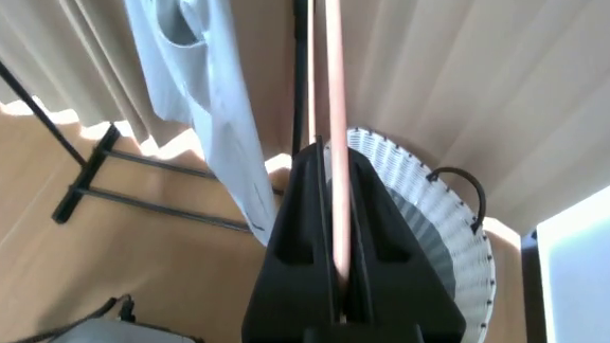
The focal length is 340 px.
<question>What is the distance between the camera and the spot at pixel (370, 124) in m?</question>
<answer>1.013</answer>
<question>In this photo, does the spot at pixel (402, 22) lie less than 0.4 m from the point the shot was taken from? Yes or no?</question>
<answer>no</answer>
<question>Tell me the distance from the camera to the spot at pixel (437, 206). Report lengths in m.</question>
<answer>0.772</answer>
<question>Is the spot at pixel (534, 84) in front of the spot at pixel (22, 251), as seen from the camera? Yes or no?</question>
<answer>yes</answer>
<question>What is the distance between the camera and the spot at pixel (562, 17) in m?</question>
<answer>0.622</answer>
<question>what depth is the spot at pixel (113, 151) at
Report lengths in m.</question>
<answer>1.273</answer>
